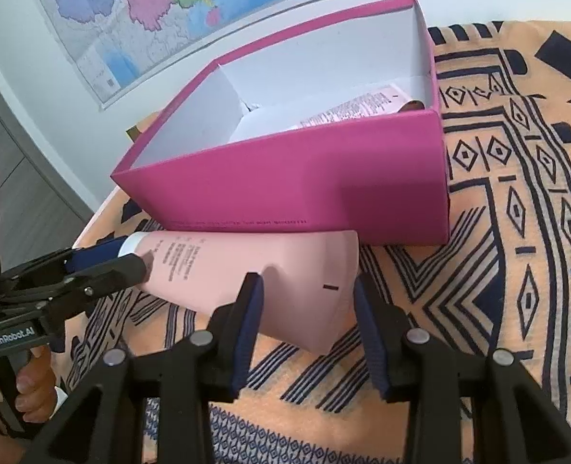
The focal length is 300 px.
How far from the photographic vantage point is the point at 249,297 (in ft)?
0.325

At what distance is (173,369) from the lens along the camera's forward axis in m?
0.067

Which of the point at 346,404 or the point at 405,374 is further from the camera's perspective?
the point at 346,404

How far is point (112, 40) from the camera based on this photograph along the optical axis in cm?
45.0

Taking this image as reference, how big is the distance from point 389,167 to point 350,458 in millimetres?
155

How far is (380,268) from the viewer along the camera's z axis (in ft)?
0.605

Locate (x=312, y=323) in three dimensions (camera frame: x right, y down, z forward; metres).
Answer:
(0.011, 0.039, 0.123)

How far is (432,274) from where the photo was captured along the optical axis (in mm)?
165

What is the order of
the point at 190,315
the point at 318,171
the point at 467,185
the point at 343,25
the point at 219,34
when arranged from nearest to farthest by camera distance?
the point at 318,171
the point at 467,185
the point at 190,315
the point at 343,25
the point at 219,34

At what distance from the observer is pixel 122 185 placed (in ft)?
0.840

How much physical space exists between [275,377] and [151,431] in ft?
0.398

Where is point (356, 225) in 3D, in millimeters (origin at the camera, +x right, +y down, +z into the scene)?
(46, -4, 188)

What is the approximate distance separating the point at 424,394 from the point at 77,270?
0.747ft

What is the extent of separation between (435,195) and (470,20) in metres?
0.284

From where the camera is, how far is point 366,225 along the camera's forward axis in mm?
184

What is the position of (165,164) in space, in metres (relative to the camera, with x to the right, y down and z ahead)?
(-0.087, -0.047, 0.198)

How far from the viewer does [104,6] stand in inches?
14.87

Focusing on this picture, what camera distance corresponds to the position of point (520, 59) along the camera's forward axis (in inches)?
8.14

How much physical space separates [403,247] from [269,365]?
0.390 feet

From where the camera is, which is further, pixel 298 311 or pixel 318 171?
pixel 318 171

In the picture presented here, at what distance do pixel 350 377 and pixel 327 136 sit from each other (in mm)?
131

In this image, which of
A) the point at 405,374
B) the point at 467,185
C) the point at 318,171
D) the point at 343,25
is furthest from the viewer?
the point at 343,25

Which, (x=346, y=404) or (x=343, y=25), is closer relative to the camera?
(x=346, y=404)
